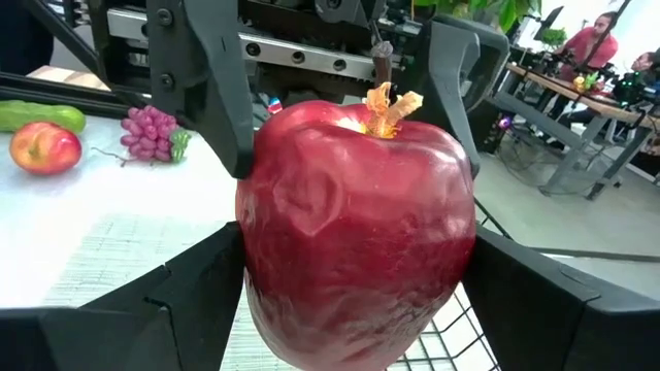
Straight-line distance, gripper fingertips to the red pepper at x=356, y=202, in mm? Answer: 40
